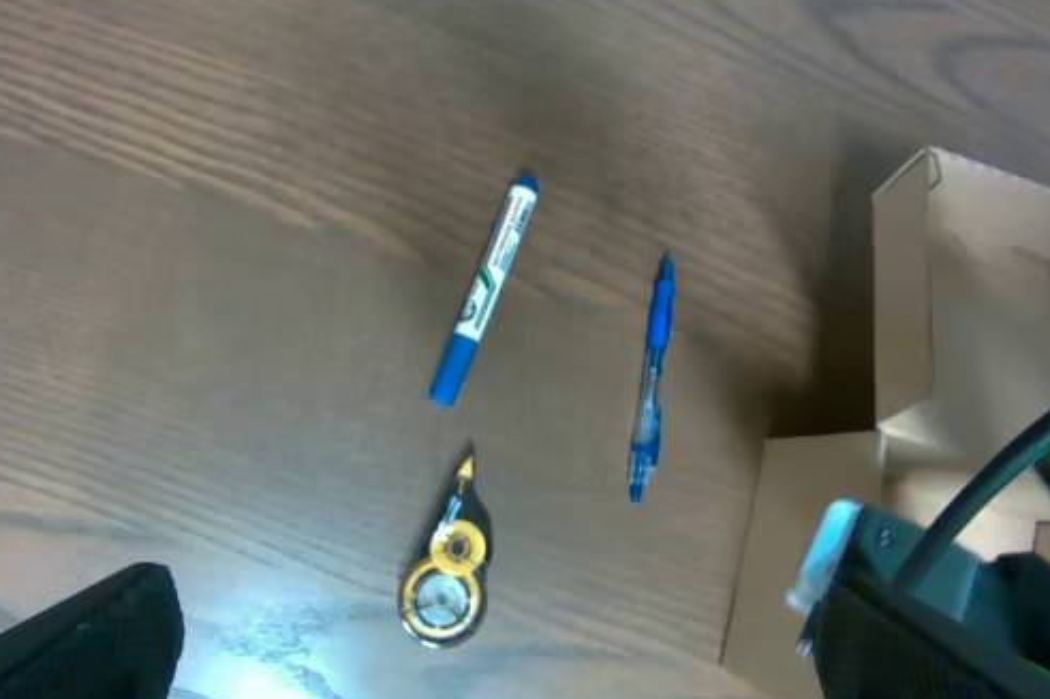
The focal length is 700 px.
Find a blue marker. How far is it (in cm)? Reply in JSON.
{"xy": [510, 231], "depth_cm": 39.3}
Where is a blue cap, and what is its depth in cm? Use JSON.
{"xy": [460, 349], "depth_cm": 38.1}
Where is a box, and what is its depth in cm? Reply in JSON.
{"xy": [1023, 274], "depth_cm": 35.5}
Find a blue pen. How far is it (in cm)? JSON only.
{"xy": [646, 443], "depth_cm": 39.8}
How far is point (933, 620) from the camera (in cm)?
7.6
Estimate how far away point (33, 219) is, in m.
0.368
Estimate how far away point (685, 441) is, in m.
0.403
